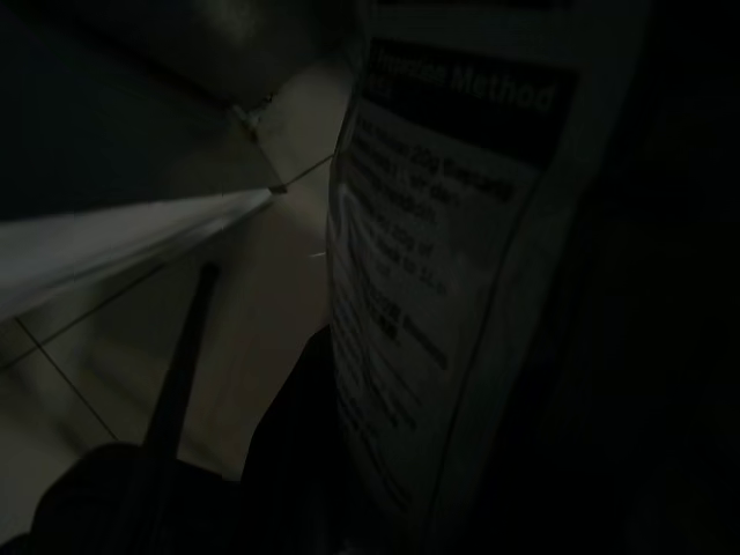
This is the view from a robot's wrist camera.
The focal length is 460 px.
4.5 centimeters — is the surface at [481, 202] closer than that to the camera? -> no
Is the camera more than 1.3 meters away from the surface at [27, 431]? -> no
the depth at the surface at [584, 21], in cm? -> 5.2 centimeters
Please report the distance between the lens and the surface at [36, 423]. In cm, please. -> 83.6 centimeters
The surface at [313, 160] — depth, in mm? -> 689 millimeters
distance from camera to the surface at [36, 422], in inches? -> 32.9 inches
